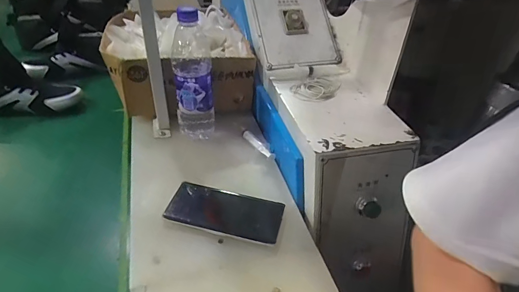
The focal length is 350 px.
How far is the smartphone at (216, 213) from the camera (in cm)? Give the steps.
Edges: (170, 200), (281, 225)
Physical size parallel to the image plane ≈ 16.1 cm
Size in the image = sqrt((281 - 170)^2 + (225 - 200)^2) = 114 px
Distance = focal length * physical size / size in the image = 350 * 16.1 / 114 = 49.4 cm
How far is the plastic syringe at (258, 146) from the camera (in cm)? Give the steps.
Edges: (243, 132), (274, 158)
Physical size parallel to the image plane ≈ 7.3 cm
Size in the image = sqrt((274 - 243)^2 + (158 - 132)^2) = 40 px
Distance = focal length * physical size / size in the image = 350 * 7.3 / 40 = 63.9 cm
